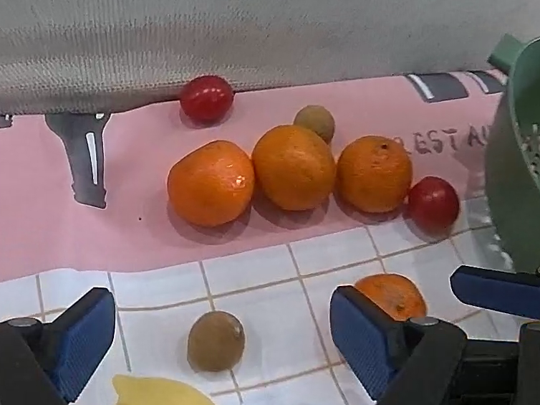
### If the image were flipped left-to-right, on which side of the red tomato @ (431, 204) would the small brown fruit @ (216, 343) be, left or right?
right

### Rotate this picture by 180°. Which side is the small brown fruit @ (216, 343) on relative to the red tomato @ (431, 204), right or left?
right

